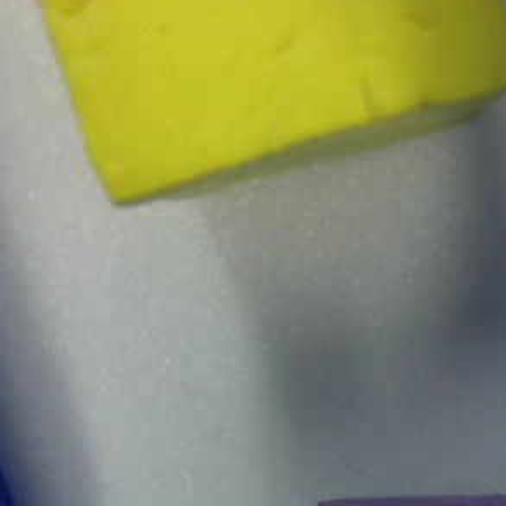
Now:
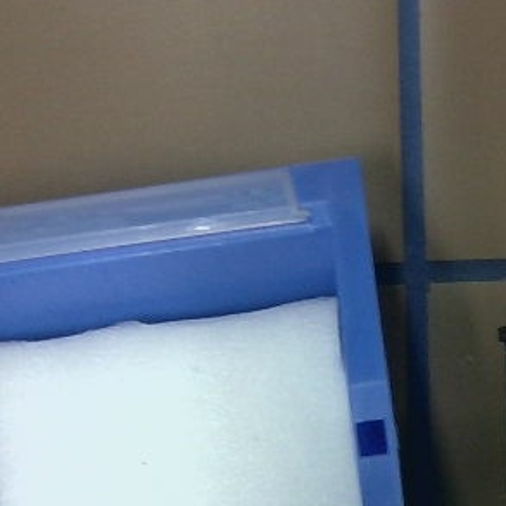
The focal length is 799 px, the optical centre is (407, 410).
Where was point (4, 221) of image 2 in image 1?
out of view
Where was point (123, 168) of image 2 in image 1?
out of view
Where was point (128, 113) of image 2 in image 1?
out of view
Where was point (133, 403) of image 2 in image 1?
out of view
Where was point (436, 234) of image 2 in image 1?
out of view
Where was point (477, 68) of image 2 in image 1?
out of view
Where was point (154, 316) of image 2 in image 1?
out of view
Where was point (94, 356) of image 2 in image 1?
out of view
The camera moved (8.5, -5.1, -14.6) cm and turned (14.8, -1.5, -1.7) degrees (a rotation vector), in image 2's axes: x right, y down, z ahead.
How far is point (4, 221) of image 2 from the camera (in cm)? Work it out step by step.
In image 1: out of view, so can't triangulate
Estimated depth: about 30.4 cm
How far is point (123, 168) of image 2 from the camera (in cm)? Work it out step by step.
In image 1: out of view, so can't triangulate
Estimated depth: about 35.7 cm
